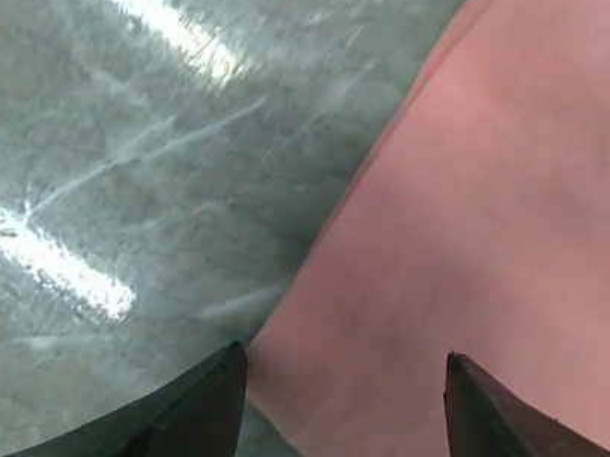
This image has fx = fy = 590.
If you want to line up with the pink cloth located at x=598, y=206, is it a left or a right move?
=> Right.
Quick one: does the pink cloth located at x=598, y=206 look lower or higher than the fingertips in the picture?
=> Higher.
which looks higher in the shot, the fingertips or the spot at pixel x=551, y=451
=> The fingertips.
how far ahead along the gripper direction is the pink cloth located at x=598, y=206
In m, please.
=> About 0.046 metres.
